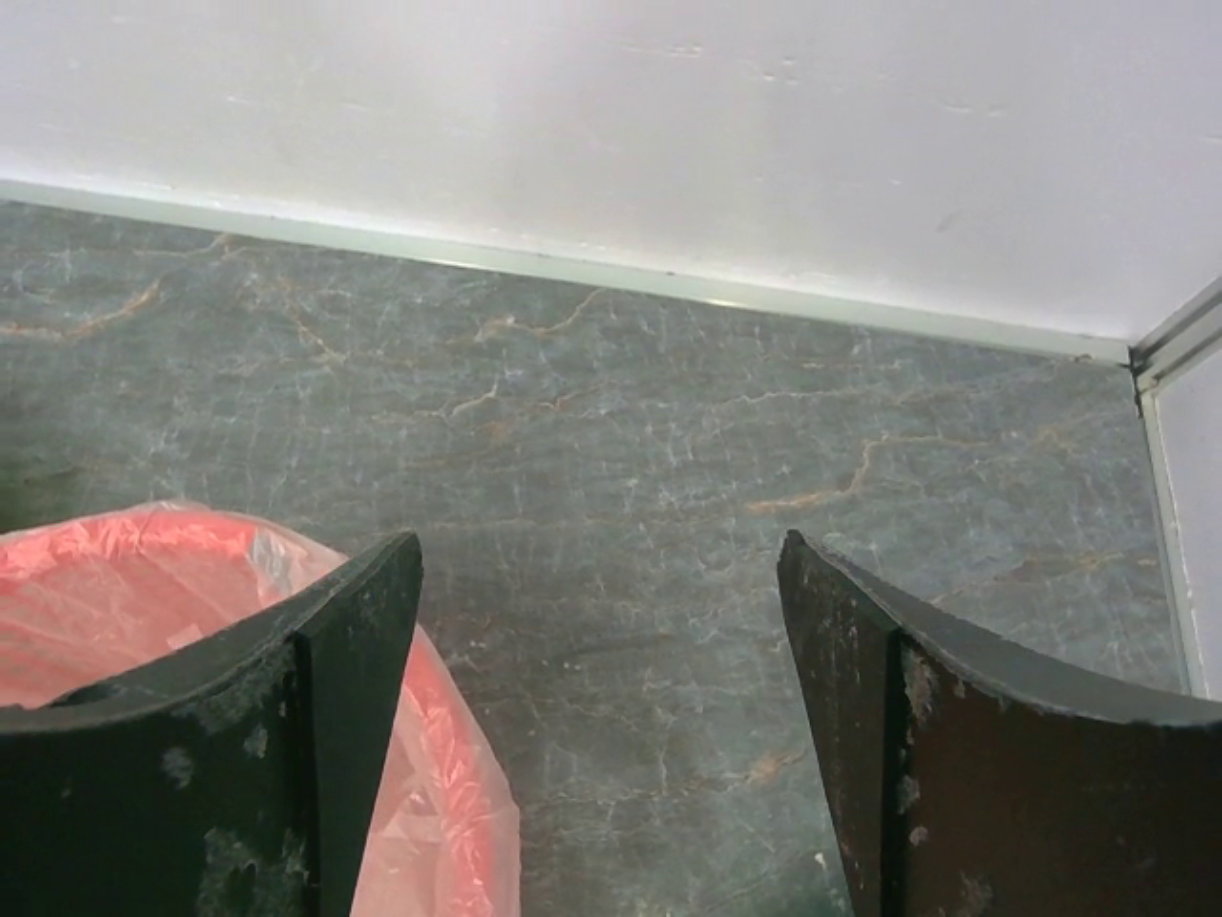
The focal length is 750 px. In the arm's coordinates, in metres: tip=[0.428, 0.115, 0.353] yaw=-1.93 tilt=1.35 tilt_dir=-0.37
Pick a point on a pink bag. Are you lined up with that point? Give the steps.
Pink bag: pixel (104, 593)
Where the gripper would land, going straight down: (581, 739)
Error right in the picture ≈ -0.183 m
Error up in the picture ≈ 0.032 m
Picture right, in the arm's axes = (cos(yaw), sin(yaw)) = (cos(-1.93), sin(-1.93)) = (-0.352, -0.936)
Picture up, in the arm's axes = (-sin(yaw), cos(yaw)) = (0.936, -0.352)
Move = error right * picture right + error up * picture up = -0.183 * (-0.352, -0.936) + 0.032 * (0.936, -0.352) = (0.094, 0.160) m
Target = tip + move = (0.428, 0.115) + (0.094, 0.160) = (0.522, 0.275) m
Distance to move = sqrt(0.094^2 + 0.160^2) = 0.186 m
Lined up (within 0.02 m)? 0.186 >= 0.02, so no
